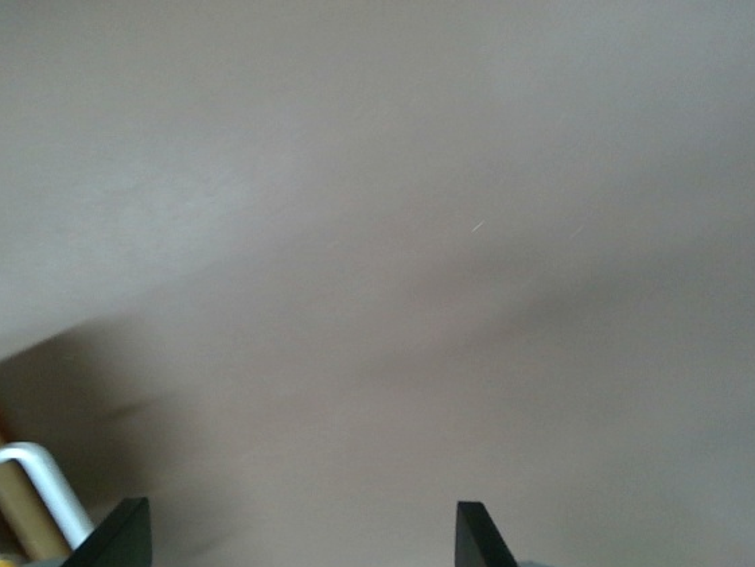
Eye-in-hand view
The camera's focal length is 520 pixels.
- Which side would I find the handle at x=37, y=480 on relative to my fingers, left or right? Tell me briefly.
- left
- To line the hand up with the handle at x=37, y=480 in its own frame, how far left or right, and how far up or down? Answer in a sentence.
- You'd move 0.210m to the left and 0.077m down.
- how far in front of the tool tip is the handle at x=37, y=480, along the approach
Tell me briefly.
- Roughly 0.207m.
